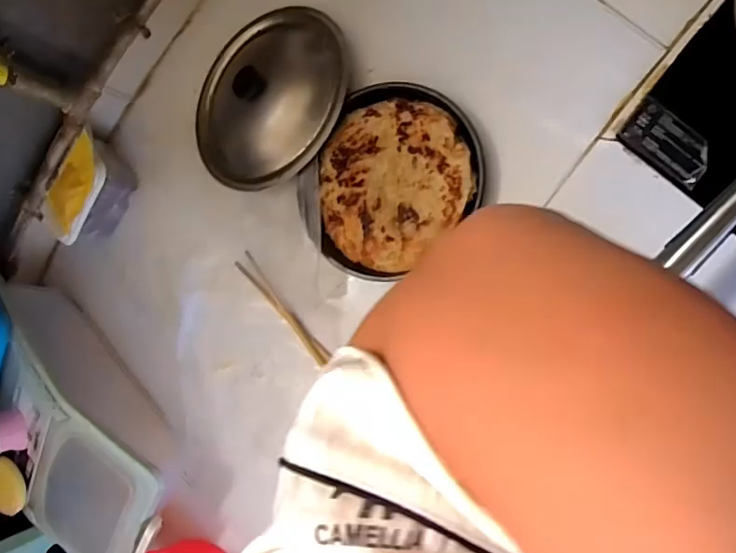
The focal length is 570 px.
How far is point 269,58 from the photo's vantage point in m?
0.654

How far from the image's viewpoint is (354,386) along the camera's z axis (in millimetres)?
143

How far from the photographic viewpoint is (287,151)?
2.105 ft

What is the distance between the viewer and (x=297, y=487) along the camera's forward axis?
0.138 metres

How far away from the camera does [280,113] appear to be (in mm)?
639
